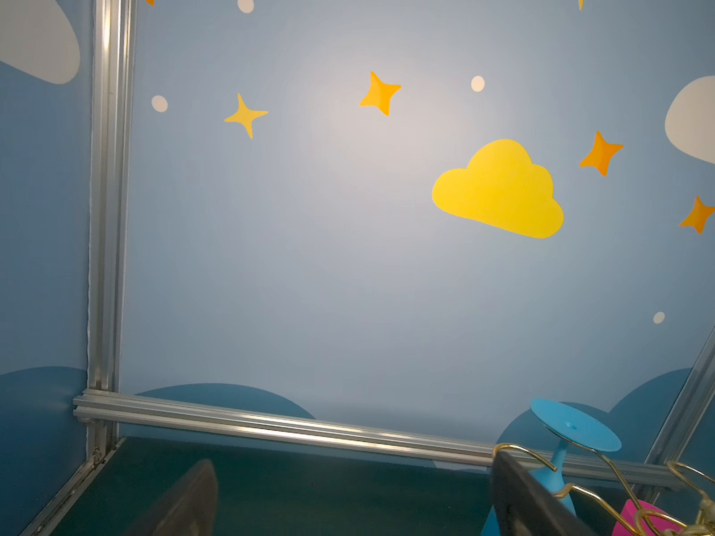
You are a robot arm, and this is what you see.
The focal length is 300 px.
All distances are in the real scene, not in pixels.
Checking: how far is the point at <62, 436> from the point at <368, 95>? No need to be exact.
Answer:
25 inches.
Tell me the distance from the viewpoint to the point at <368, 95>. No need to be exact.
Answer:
19 inches.
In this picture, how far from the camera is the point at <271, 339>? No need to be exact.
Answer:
20 inches.
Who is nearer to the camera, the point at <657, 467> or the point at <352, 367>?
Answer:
The point at <352, 367>.
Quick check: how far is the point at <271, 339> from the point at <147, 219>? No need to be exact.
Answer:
10 inches.
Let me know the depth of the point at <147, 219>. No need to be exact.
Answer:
18 inches.
